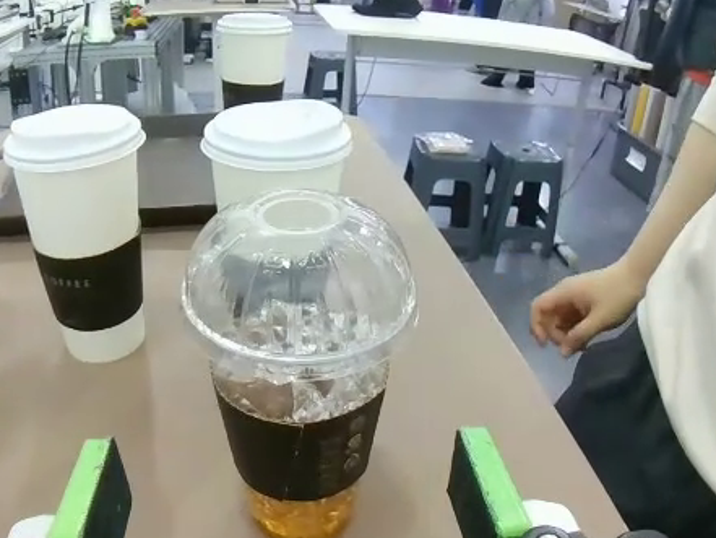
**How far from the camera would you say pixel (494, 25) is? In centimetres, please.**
217 centimetres

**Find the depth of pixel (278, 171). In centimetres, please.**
31 centimetres

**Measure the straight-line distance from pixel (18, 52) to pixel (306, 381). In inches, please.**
96 inches

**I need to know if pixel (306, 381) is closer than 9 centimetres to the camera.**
No

